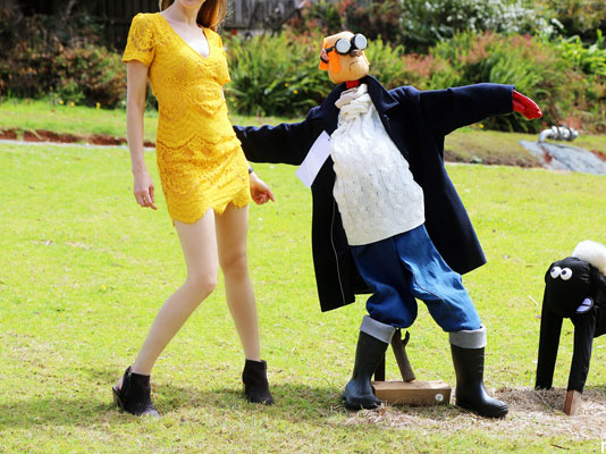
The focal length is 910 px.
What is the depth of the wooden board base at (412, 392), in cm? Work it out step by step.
Edge pixels: (375, 393), (451, 393)
Physical size ≈ 35.6 cm
Size in pixels = 451 − 375 = 76 px
Depth = focal length × physical size ÷ size in pixels = 910 × 35.6 ÷ 76 = 426.3 cm
